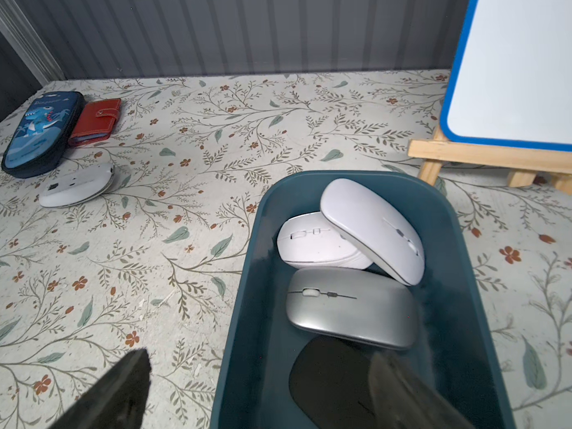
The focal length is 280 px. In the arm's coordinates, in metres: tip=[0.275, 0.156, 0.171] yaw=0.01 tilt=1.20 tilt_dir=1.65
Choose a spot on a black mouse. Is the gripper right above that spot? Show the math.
Black mouse: pixel (332, 384)
Where the gripper would land: (299, 424)
Gap right in the picture ≈ 0.028 m
Gap up in the picture ≈ 0.022 m
Picture right, in the arm's axes = (cos(yaw), sin(yaw)) = (cos(0.01), sin(0.01)) = (1.000, 0.010)
Picture up, in the arm's axes = (-sin(yaw), cos(yaw)) = (-0.010, 1.000)
Move = gap right × picture right + gap up × picture up = 0.028 × (1.000, 0.010) + 0.022 × (-0.010, 1.000) = (0.028, 0.022) m
Goal = tip + move = (0.275, 0.156) + (0.028, 0.022) = (0.303, 0.178) m
Distance to move = √(0.028² + 0.022²) = 0.036 m
Lined up (within 0.02 m)? 0.036 ≥ 0.02, so no
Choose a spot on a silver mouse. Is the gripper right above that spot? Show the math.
Silver mouse: pixel (350, 308)
Where the gripper would land: (299, 424)
Gap right in the picture ≈ 0.051 m
Gap up in the picture ≈ 0.070 m
Picture right, in the arm's axes = (cos(yaw), sin(yaw)) = (cos(0.01), sin(0.01)) = (1.000, 0.010)
Picture up, in the arm's axes = (-sin(yaw), cos(yaw)) = (-0.010, 1.000)
Move = gap right × picture right + gap up × picture up = 0.051 × (1.000, 0.010) + 0.070 × (-0.010, 1.000) = (0.050, 0.071) m
Goal = tip + move = (0.275, 0.156) + (0.050, 0.071) = (0.325, 0.227) m
Distance to move = √(0.050² + 0.071²) = 0.087 m
Lined up (within 0.02 m)? 0.087 ≥ 0.02, so no
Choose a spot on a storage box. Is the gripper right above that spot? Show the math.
Storage box: pixel (350, 176)
Where the gripper would land: (299, 424)
Gap right in the picture ≈ 0.070 m
Gap up in the picture ≈ 0.176 m
Picture right, in the arm's axes = (cos(yaw), sin(yaw)) = (cos(0.01), sin(0.01)) = (1.000, 0.010)
Picture up, in the arm's axes = (-sin(yaw), cos(yaw)) = (-0.010, 1.000)
Move = gap right × picture right + gap up × picture up = 0.070 × (1.000, 0.010) + 0.176 × (-0.010, 1.000) = (0.068, 0.177) m
Goal = tip + move = (0.275, 0.156) + (0.068, 0.177) = (0.343, 0.333) m
Distance to move = √(0.068² + 0.177²) = 0.190 m
Lined up (within 0.02 m)? 0.190 ≥ 0.02, so no
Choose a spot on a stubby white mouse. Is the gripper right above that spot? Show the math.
Stubby white mouse: pixel (316, 245)
Where the gripper would land: (299, 424)
Gap right in the picture ≈ 0.029 m
Gap up in the picture ≈ 0.128 m
Picture right, in the arm's axes = (cos(yaw), sin(yaw)) = (cos(0.01), sin(0.01)) = (1.000, 0.010)
Picture up, in the arm's axes = (-sin(yaw), cos(yaw)) = (-0.010, 1.000)
Move = gap right × picture right + gap up × picture up = 0.029 × (1.000, 0.010) + 0.128 × (-0.010, 1.000) = (0.028, 0.128) m
Goal = tip + move = (0.275, 0.156) + (0.028, 0.128) = (0.303, 0.284) m
Distance to move = √(0.028² + 0.128²) = 0.131 m
Lined up (within 0.02 m)? 0.131 ≥ 0.02, so no
